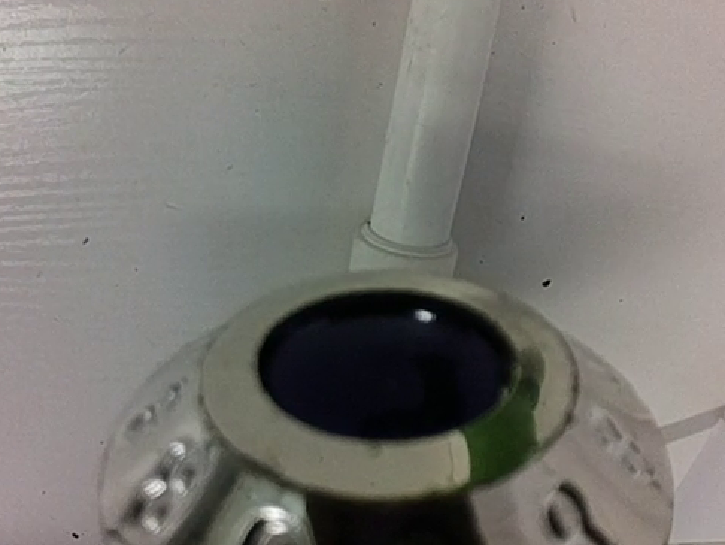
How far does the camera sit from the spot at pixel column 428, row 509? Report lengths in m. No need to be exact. About 0.07 m
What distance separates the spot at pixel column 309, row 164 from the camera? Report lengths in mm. About 158 mm
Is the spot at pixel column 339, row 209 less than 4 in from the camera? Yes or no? No
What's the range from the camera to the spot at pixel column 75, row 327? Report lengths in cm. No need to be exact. About 15 cm
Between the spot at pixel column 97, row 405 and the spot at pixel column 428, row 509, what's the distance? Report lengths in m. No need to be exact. About 0.15 m
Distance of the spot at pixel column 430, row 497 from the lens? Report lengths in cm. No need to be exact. About 7 cm
